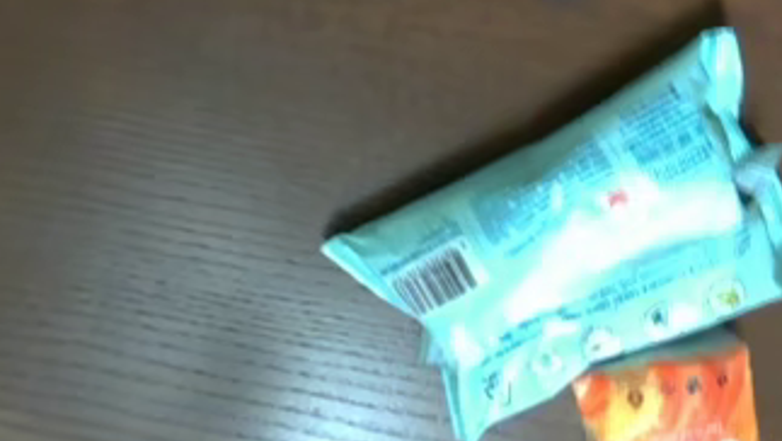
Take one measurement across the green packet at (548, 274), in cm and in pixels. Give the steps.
True size ≈ 12.0 cm
Edges: (423, 343), (780, 147)
Size in the image = √((780 − 423)² + (343 − 147)²) = 407 px
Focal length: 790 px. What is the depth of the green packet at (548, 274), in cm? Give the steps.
Distance = focal length × true size / size in the image = 790 × 12.0 / 407 = 23.3 cm
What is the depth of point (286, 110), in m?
0.247
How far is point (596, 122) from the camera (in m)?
0.225
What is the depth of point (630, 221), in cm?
22.5
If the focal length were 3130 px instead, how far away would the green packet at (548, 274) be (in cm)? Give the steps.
Distance = focal length × true size / size in the image = 3130 × 12.0 / 407 = 92.3 cm
